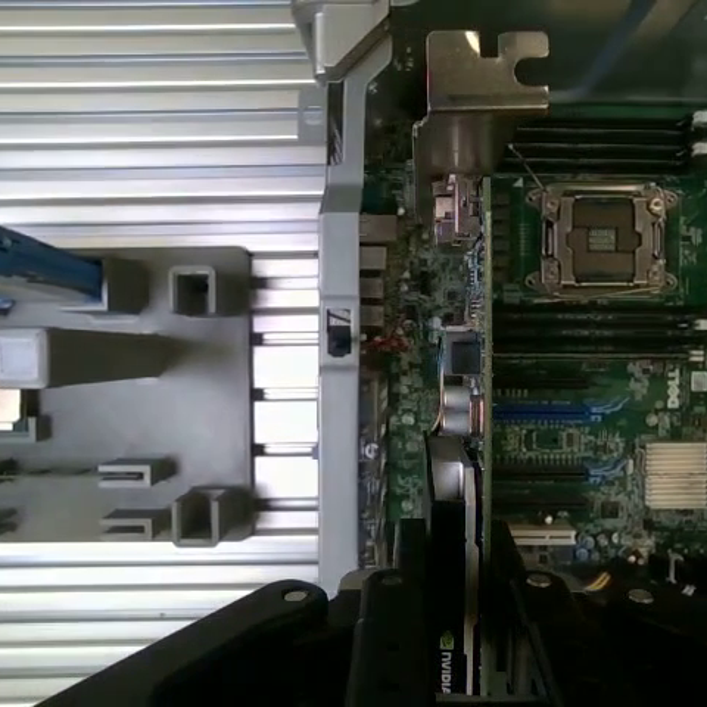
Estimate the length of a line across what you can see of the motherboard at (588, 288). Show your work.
Physical span ≈ 30.3 cm
Endpoints: (588, 108), (588, 563)
Apparent span = 563 − 108 = 455 px
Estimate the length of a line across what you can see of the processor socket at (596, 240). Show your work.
Physical span ≈ 8.0 cm
Endpoints: (542, 240), (663, 240)
Apparent span = 663 − 542 = 121 px
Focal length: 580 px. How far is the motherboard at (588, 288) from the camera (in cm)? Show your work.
Distance from the camera = focal length × physical span / apparent span = 580 × 30.3 / 455 = 38.6 cm
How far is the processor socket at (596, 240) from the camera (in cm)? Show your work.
Distance from the camera = focal length × physical span / apparent span = 580 × 8.0 / 121 = 38.3 cm
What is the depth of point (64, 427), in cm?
40.4
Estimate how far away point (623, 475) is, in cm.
39.1
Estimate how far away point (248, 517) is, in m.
0.41
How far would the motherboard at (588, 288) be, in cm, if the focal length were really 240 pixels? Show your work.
Distance from the camera = focal length × physical span / apparent span = 240 × 30.3 / 455 = 16.0 cm
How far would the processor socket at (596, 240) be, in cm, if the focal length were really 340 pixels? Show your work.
Distance from the camera = focal length × physical span / apparent span = 340 × 8.0 / 121 = 22.5 cm
